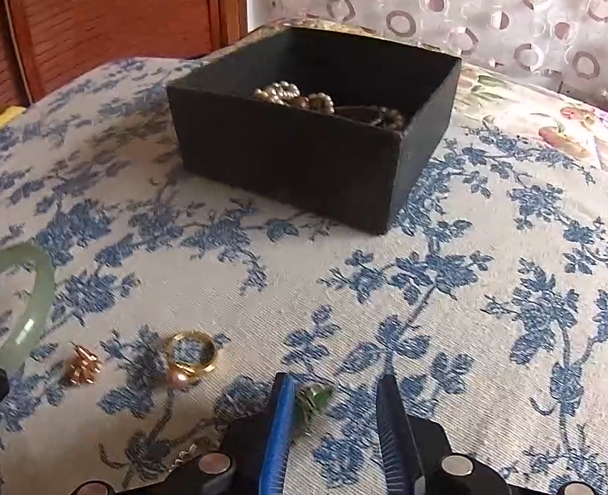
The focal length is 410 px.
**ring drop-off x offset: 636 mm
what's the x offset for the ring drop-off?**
636 mm

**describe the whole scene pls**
A table is covered with a whitish cloth with blue floral print, and an open black box with beaded jewelry inside sits toward the back. Several loose pieces lie nearer the camera, including a gold-colored ring, a small coppery piece and part of a pale green bangle. Dark gripper fingers, one with a blue edge, reach in from the bottom.

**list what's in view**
Black open box, beaded jewelry, pale green bangle, gold-colored ring, small coppery piece, a green and silvery piece, floral tablecloth and gripper fingers.

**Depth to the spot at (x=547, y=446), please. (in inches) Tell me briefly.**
Somewhere near 4.5 in.

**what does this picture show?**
A gripper over a floral-covered table with jewelry pieces laid out in front of an open black box.

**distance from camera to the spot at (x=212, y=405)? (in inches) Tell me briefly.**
5.3 in or so.

